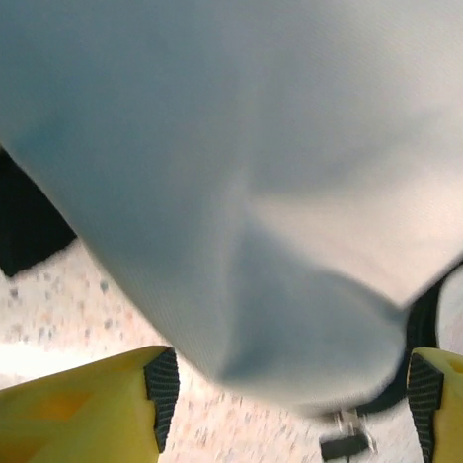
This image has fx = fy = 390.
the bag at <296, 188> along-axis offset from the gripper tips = 5.0 centimetres
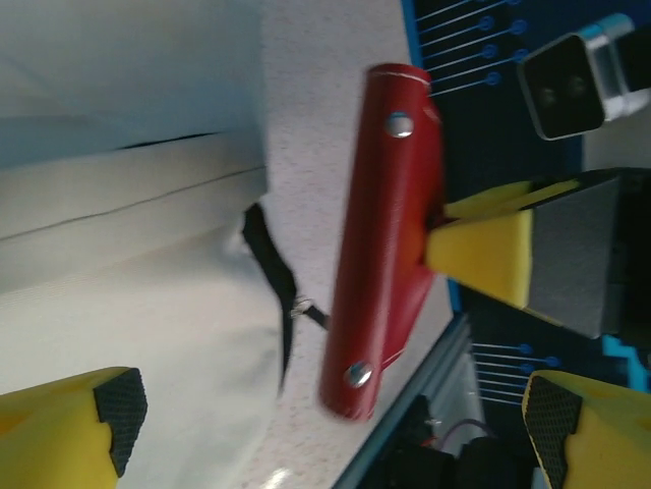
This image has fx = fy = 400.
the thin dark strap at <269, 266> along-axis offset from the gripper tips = 13.8 centimetres
